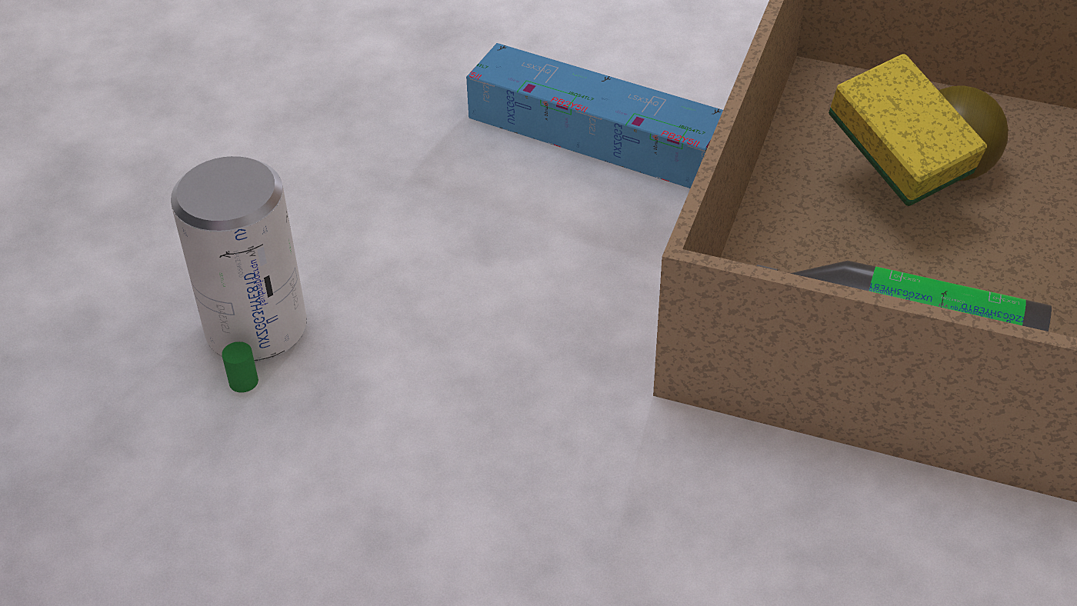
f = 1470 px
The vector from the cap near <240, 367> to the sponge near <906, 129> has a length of 45.6 cm.
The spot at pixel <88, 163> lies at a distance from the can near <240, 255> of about 27.2 cm.
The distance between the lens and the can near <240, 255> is 86.8 cm.
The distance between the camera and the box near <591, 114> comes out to 104.7 cm.
